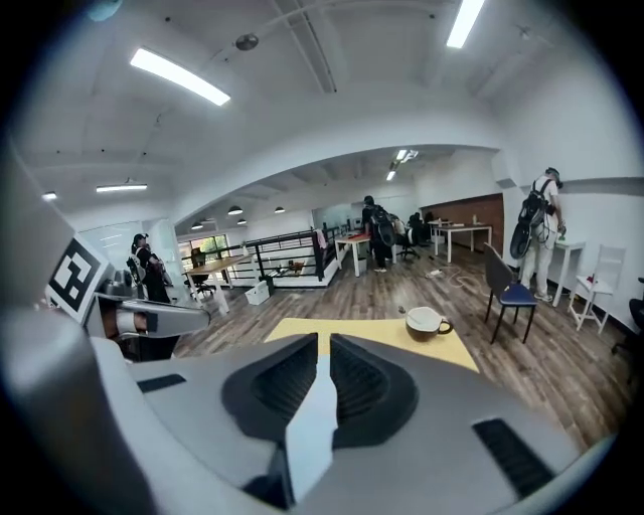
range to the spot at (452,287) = 1.9 meters.
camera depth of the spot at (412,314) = 0.4 meters.
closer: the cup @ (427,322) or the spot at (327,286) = The cup @ (427,322).
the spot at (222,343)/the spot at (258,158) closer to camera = The spot at (222,343).
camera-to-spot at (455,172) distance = 3.3 meters.
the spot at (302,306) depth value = 2.2 meters.
